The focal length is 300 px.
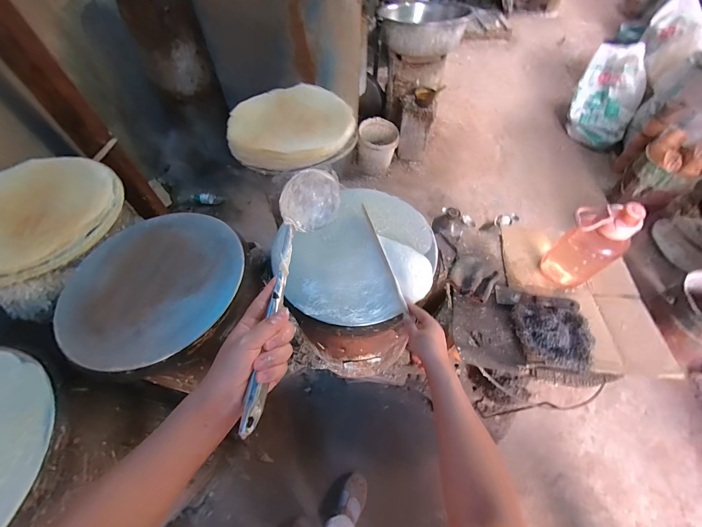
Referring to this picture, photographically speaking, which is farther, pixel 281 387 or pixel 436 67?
pixel 436 67

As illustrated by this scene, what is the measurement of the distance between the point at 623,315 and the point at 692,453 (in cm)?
107.2

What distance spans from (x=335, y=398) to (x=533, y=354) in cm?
92.0

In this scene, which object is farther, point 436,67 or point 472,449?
point 436,67

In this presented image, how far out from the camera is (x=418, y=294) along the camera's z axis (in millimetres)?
608

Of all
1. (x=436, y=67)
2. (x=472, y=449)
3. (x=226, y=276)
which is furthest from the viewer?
(x=436, y=67)

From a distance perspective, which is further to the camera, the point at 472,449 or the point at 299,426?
the point at 299,426

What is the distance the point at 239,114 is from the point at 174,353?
727 mm

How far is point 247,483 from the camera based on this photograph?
3.840 feet

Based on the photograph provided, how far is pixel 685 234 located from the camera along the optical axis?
5.771 ft

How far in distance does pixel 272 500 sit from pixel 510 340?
43.51 inches

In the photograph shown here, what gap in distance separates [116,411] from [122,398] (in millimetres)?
28

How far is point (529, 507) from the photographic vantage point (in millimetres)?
1074

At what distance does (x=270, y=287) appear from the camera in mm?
370

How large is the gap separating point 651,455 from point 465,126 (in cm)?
230.2

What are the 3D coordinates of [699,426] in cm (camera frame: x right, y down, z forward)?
(144.3, 67.5, 122.9)

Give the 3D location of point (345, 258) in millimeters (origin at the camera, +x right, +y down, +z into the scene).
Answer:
(-13, -12, 661)

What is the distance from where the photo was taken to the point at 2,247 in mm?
726

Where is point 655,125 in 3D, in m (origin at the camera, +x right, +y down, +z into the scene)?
(1.975, -0.892, 1.921)

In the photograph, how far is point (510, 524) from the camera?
30.9 cm

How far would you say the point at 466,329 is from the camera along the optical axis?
69.4 cm

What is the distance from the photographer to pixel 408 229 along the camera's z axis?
0.710m

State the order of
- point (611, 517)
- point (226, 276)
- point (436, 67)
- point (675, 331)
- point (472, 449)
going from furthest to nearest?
point (436, 67), point (675, 331), point (611, 517), point (226, 276), point (472, 449)
